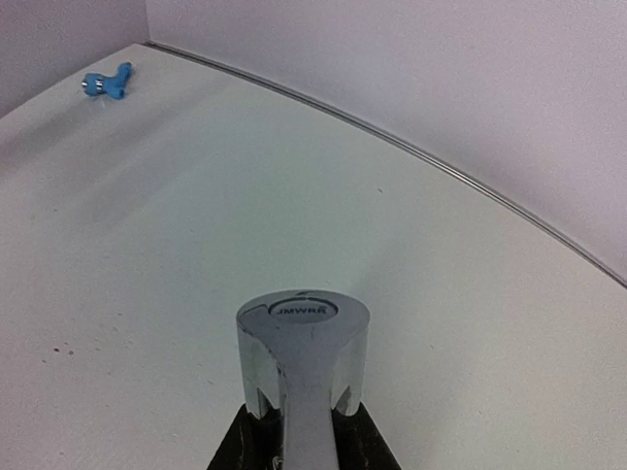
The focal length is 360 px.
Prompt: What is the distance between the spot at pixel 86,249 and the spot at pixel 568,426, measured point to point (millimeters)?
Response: 543

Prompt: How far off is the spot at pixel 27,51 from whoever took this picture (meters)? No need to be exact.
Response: 0.45

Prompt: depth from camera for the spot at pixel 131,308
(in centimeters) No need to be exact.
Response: 30

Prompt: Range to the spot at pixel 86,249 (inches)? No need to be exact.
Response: 13

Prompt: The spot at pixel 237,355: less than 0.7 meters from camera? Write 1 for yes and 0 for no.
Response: 1

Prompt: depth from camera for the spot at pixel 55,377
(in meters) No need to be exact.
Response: 0.24

